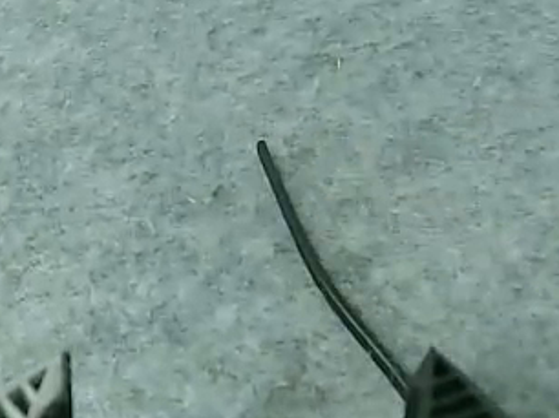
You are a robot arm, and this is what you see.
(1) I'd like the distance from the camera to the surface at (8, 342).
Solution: 0.236 m
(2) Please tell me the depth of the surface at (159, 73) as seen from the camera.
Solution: 0.311 m
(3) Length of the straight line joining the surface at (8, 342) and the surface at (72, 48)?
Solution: 0.143 m
